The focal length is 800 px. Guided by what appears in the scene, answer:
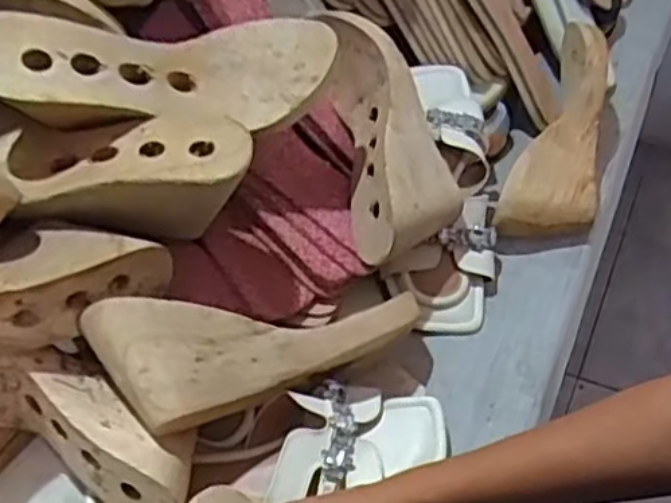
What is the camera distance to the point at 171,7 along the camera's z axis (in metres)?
0.647

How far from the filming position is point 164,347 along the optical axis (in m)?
0.534

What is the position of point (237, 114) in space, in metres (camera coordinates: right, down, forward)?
(-0.065, -0.093, 0.594)

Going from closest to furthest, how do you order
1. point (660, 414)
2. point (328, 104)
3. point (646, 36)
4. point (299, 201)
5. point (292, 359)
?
point (660, 414), point (292, 359), point (299, 201), point (328, 104), point (646, 36)

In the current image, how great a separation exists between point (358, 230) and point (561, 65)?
33.4 cm

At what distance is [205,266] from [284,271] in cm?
5.8

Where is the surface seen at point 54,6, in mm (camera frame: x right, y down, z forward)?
(-173, -152, 569)

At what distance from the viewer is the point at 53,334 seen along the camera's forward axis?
0.560 m

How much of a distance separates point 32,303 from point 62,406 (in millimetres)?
67

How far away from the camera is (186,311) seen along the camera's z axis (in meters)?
0.550

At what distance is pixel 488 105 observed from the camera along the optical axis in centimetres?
77.2

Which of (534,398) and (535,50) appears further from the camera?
(535,50)

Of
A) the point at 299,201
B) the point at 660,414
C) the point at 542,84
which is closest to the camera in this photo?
the point at 660,414

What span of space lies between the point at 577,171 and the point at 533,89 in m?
0.128

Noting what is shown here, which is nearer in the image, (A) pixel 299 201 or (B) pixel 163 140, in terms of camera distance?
(B) pixel 163 140

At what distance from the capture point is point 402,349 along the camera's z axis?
634 millimetres

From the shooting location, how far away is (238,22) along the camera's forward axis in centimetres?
64.3

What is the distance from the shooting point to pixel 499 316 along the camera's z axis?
645 mm

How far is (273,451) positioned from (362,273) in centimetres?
15.3

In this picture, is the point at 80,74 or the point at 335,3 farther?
the point at 335,3

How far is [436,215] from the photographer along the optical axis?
62.7 cm

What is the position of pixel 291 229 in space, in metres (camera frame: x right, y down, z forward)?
(-0.032, -0.016, 0.637)

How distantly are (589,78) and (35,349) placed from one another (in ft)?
1.662
